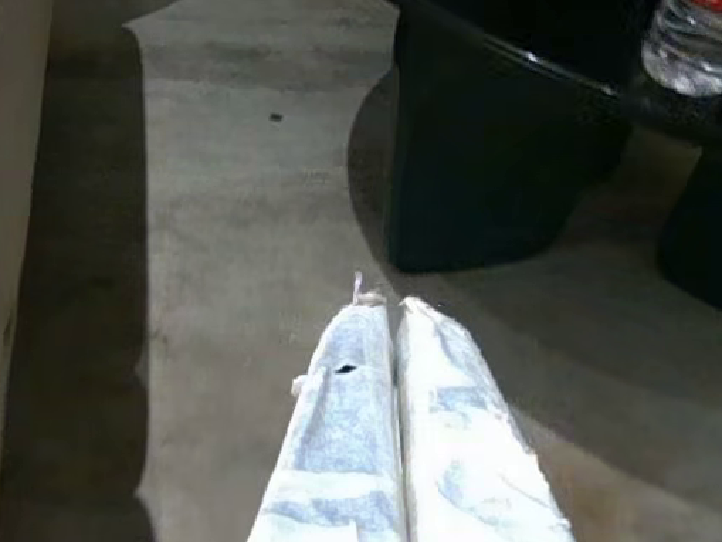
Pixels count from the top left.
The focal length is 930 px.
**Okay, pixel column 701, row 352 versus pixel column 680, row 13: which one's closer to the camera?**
Pixel column 680, row 13

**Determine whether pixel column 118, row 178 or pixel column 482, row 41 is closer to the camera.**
Pixel column 482, row 41

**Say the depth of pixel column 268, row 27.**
152.9 centimetres

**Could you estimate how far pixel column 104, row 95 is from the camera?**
131.5 centimetres

